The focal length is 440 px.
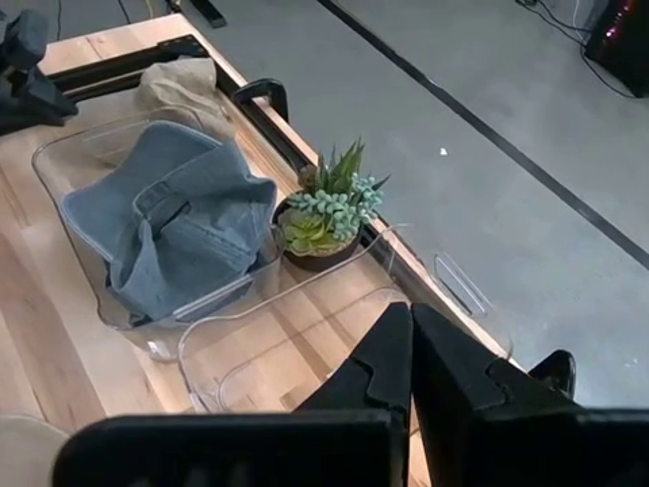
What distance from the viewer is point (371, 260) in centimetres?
53.5

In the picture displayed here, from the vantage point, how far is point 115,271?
402 millimetres

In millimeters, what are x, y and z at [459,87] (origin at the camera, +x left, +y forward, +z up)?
(-698, 2201, 810)

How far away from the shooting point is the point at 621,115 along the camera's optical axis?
211.0 centimetres

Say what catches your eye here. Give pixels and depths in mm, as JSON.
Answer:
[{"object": "plant", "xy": [326, 210], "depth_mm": 458}, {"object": "blue-grey hat", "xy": [183, 215], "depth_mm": 480}]

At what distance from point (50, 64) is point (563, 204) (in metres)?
1.75

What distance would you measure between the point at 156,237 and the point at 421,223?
1.32m

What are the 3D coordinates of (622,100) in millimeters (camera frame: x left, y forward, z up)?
(-1612, 2190, 775)

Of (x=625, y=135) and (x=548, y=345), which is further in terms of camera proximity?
(x=625, y=135)

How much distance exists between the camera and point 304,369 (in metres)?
0.46

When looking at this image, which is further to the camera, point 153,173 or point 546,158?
point 546,158

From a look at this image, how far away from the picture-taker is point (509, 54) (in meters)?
2.40

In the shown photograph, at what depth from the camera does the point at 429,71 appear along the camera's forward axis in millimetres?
2270

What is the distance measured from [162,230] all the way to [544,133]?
6.681 feet

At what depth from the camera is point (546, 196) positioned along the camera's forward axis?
1760 millimetres

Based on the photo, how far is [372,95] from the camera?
6.964 ft

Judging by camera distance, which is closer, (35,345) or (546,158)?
(35,345)

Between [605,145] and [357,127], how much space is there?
1.20m
